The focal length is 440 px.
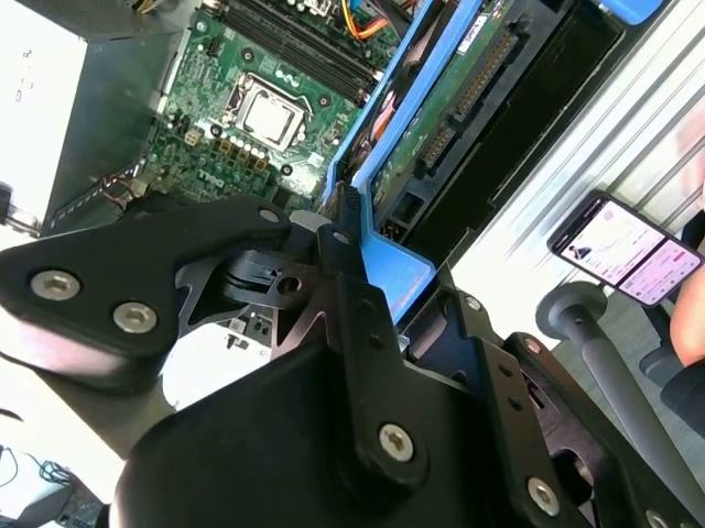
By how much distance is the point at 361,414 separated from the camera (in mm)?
68

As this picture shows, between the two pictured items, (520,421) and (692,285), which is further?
(692,285)

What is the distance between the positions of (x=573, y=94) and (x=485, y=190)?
0.035 metres

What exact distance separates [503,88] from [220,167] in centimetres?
34.2

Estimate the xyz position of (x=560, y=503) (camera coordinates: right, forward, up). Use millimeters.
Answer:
(34, 71, -40)

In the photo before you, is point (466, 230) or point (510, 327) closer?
point (466, 230)

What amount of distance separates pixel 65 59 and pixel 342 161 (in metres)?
0.172

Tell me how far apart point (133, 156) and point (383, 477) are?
43.3cm

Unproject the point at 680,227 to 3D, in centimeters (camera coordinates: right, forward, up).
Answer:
(35.0, 45.9, 3.6)

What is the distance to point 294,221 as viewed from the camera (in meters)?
0.124

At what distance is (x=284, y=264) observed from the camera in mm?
108

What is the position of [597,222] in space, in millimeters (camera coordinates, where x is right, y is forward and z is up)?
(253, 445, 39)

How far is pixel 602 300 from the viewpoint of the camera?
50.1cm

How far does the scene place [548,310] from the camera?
511mm

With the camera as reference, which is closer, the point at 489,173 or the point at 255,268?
the point at 255,268

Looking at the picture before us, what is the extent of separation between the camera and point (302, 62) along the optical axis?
1.211 feet

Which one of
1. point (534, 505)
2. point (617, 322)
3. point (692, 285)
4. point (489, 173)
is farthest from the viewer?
point (617, 322)

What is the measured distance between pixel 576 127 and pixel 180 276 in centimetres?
43.0

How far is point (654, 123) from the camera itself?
410 millimetres

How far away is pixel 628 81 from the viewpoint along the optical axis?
1.288 ft

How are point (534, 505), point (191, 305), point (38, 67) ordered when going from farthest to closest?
1. point (38, 67)
2. point (191, 305)
3. point (534, 505)

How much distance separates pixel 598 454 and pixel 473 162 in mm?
83

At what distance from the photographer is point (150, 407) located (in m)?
0.069
